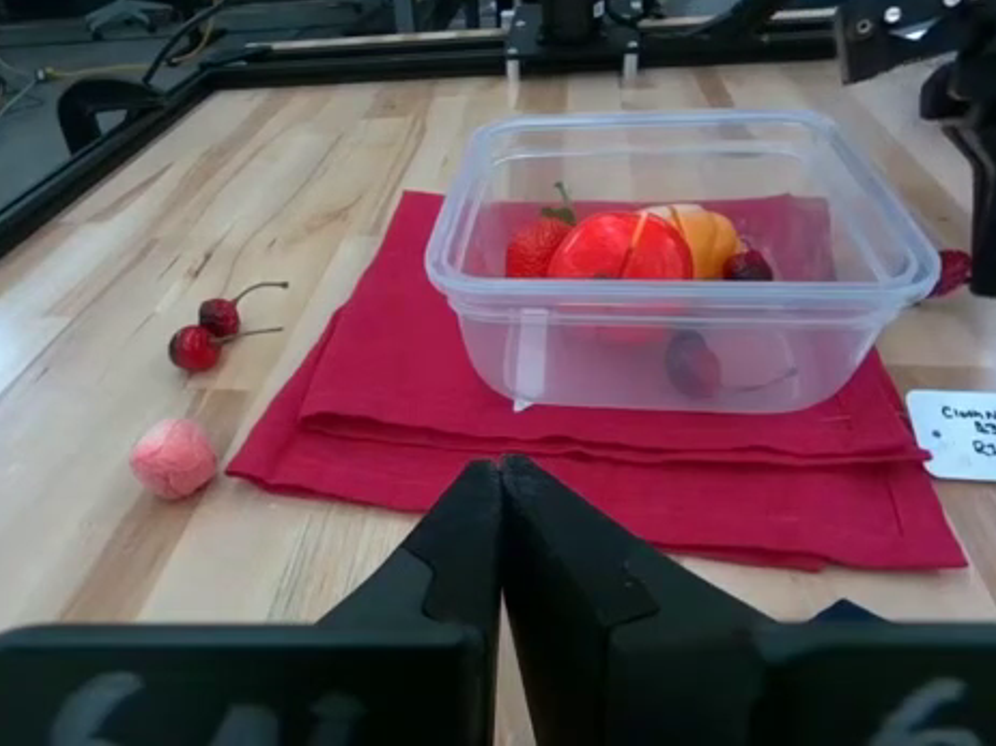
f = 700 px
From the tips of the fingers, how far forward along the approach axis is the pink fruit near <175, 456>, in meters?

The pink fruit near <175, 456> is 0.14 m ahead.

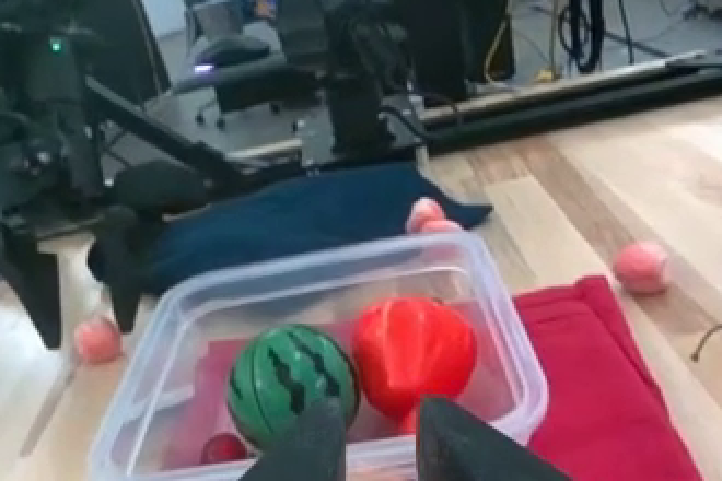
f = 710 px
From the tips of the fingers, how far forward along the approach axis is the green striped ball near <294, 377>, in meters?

The green striped ball near <294, 377> is 0.18 m ahead.

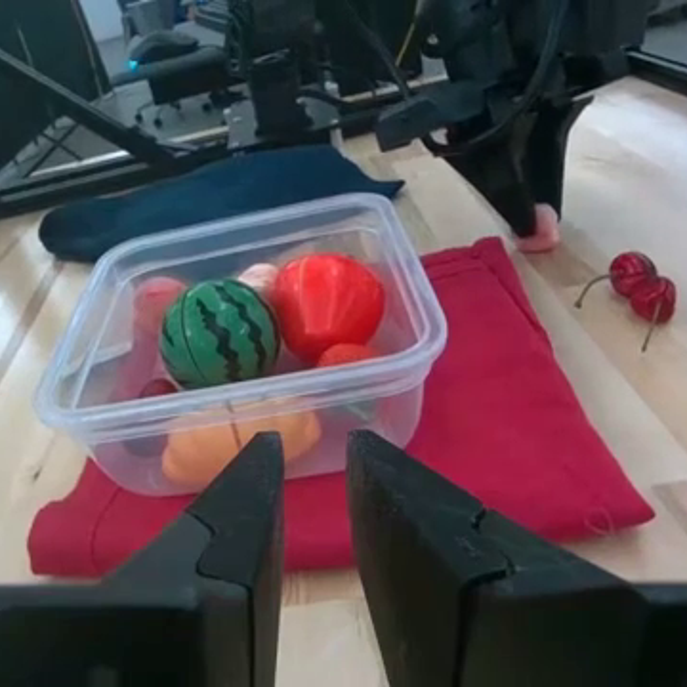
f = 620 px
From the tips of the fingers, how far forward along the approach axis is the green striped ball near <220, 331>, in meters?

The green striped ball near <220, 331> is 0.19 m ahead.

